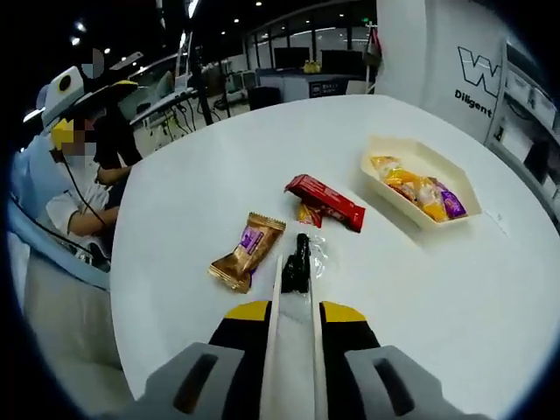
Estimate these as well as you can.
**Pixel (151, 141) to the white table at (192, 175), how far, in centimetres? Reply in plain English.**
Pixel (151, 141) and the white table at (192, 175) sit about 367.4 centimetres from each other.

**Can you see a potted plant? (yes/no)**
no

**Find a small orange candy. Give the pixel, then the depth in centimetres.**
(306, 214), 19.7 centimetres

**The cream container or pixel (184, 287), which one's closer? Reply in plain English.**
Of the two, pixel (184, 287) and the cream container, the one nearest the camera is pixel (184, 287).

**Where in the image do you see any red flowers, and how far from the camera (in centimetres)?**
The camera can't see the red flowers from here.

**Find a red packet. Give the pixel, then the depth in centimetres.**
(325, 201), 19.4 centimetres

